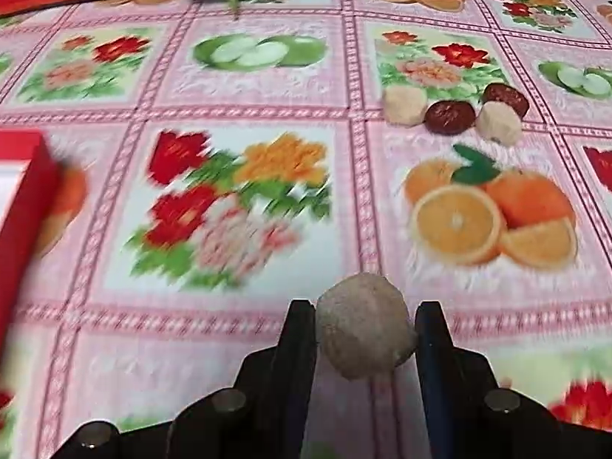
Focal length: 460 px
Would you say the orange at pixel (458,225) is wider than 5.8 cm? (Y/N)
N
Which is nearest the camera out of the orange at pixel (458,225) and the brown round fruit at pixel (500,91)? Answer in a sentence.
Of the two, the orange at pixel (458,225) and the brown round fruit at pixel (500,91), the one nearest the camera is the orange.
